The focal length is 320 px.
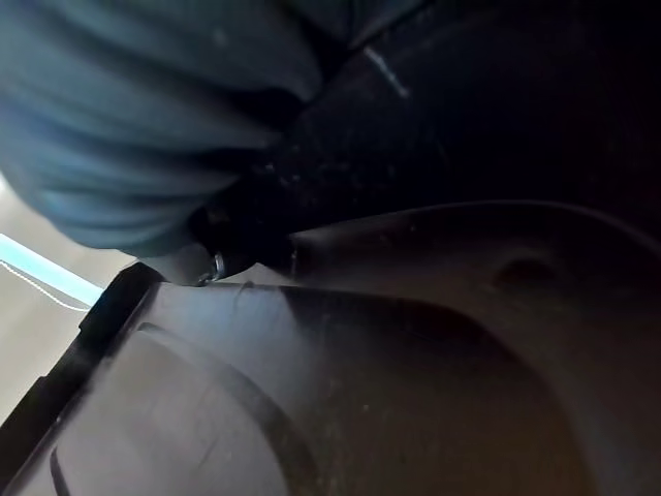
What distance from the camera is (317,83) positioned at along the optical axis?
88mm

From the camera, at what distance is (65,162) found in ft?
0.24

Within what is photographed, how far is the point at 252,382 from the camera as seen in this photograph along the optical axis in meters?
0.13

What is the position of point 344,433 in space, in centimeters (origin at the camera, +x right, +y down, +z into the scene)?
(1.0, 6.0, 11.6)

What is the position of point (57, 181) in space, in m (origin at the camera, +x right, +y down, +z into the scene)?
(-0.055, -0.018, 0.070)

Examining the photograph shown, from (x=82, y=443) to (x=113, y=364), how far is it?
0.130 ft

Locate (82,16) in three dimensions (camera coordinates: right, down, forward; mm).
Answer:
(-44, -47, 62)

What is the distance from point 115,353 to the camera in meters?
0.19

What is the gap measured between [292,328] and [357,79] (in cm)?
7.9

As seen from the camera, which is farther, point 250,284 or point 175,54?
point 250,284

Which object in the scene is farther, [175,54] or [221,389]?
[221,389]

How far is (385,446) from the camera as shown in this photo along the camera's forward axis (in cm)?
10.9

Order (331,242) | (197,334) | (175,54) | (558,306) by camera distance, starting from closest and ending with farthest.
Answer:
(558,306) → (175,54) → (331,242) → (197,334)

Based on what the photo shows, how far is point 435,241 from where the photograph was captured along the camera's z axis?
0.09 meters

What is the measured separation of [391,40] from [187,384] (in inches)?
5.56

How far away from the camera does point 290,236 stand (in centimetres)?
12.0

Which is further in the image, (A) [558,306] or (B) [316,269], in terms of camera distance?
(B) [316,269]

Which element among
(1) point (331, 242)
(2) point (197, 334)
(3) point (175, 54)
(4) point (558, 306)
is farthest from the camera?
(2) point (197, 334)

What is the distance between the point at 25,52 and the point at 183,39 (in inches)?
1.21

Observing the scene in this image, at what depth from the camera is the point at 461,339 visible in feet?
0.30

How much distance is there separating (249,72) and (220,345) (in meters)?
0.10

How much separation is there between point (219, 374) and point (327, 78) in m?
0.11

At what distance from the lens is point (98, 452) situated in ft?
0.49
